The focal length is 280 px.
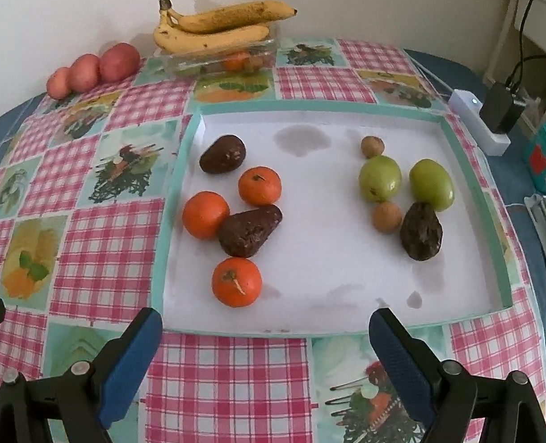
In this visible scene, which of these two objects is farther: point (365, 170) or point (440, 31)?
point (440, 31)

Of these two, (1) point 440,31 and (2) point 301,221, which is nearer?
(2) point 301,221

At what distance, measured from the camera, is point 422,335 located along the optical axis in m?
0.183

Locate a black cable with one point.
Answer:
[521, 29]

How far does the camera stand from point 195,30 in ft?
1.095

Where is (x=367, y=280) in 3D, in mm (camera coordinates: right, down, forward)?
(76, 47, 207)

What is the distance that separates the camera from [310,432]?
0.484ft

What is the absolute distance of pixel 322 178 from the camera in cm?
25.7

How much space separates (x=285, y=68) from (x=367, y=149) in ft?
0.731

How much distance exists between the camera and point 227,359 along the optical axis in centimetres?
18.1

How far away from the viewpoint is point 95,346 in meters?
0.182

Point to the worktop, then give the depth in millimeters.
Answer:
(229, 397), 164 millimeters

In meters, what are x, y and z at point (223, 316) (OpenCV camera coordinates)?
(-0.037, 0.072, 0.197)

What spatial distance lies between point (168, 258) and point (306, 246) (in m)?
0.112

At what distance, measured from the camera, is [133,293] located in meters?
0.208

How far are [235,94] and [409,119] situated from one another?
222 mm

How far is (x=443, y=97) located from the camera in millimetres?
352

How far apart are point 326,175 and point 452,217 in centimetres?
13.7
